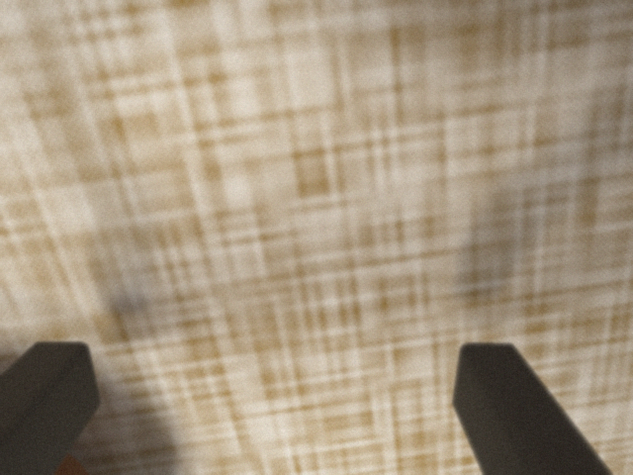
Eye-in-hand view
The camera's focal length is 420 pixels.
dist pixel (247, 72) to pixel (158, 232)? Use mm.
The distance is about 36 mm.
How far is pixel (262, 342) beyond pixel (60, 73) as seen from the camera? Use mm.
22 mm behind.
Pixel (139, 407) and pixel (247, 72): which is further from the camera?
That would be pixel (139, 407).
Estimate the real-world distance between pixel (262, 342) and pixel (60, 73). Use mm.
It comes to 67 mm.
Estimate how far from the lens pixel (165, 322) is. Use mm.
It's 94 mm away.
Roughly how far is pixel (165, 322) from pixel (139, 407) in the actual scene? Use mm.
Approximately 25 mm.
